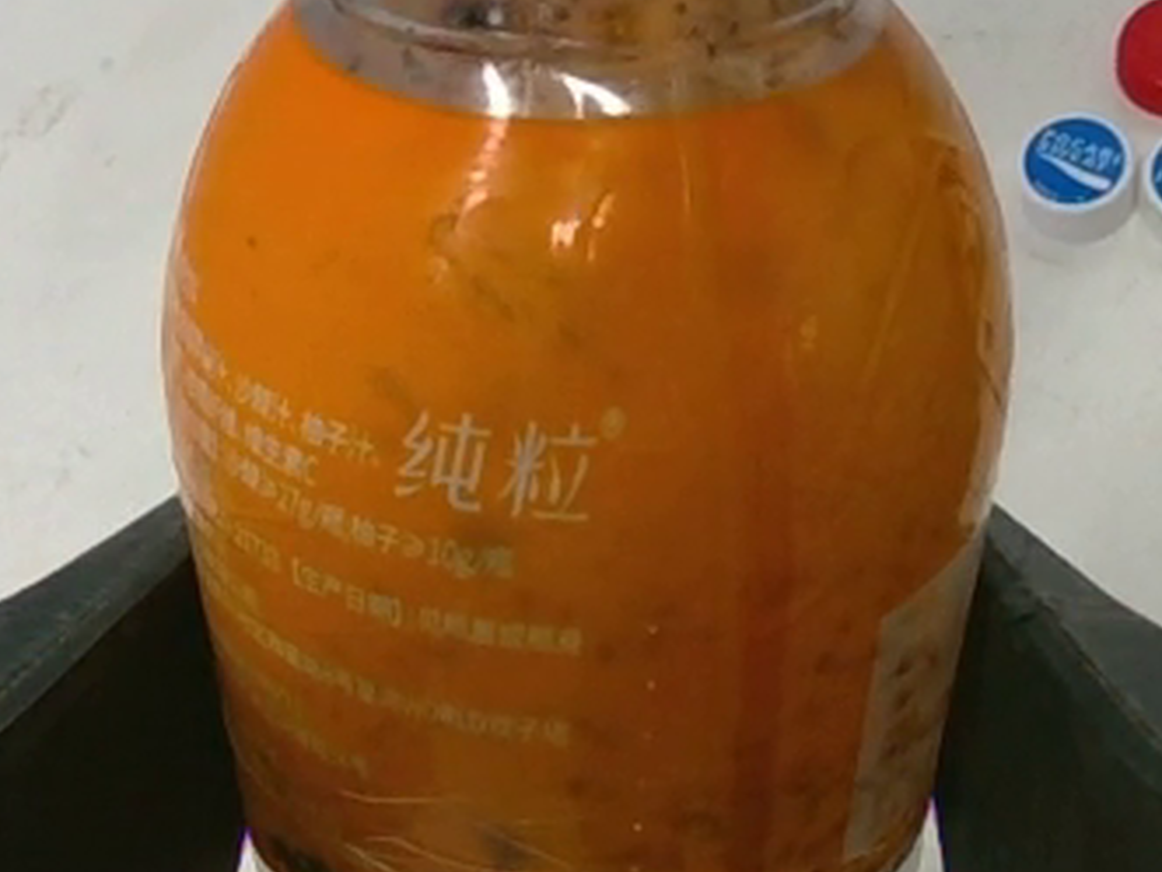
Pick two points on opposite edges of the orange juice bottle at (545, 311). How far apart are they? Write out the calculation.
Real size ≈ 5.4 cm
Endpoints: (168, 267), (1009, 367)
Size in the image = √((1009 − 168)² + (367 − 267)²) = 847 px
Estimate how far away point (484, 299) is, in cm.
8.2
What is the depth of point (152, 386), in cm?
44.0
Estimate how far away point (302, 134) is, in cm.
8.8
